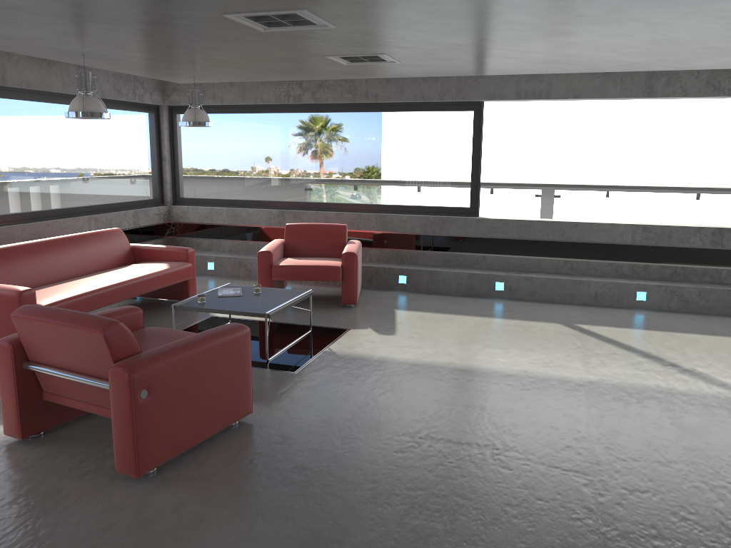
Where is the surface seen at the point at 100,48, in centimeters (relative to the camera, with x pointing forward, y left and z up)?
(535, 224, 191)

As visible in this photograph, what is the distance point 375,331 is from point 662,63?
375 cm

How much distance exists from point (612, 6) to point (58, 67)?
6365mm

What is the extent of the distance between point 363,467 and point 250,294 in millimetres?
2902

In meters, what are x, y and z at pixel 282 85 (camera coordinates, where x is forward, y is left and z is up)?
(8.80, 1.16, 2.62)

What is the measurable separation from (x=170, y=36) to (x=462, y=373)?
3508 mm

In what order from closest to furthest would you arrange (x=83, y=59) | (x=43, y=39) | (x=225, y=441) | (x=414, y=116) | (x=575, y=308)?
(x=225, y=441), (x=43, y=39), (x=83, y=59), (x=575, y=308), (x=414, y=116)

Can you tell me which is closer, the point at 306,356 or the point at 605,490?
the point at 605,490

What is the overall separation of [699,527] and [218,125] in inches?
321

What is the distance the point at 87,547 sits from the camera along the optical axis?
290 cm

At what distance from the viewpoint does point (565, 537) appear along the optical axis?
119 inches

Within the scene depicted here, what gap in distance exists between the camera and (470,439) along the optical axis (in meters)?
4.04

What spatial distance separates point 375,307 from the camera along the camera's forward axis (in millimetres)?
7449

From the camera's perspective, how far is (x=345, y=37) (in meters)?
4.75

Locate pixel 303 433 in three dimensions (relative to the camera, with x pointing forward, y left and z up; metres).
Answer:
(4.10, 0.40, -1.03)

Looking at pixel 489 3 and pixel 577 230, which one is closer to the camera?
pixel 489 3

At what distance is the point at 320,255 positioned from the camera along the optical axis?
805 cm

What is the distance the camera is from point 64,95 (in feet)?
25.1

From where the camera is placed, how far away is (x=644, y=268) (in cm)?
781

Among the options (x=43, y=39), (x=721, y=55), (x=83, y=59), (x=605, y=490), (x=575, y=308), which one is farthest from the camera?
(x=575, y=308)

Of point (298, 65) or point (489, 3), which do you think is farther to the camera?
point (298, 65)

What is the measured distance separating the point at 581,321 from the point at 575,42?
3.18 meters

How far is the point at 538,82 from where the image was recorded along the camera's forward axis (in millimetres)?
7798
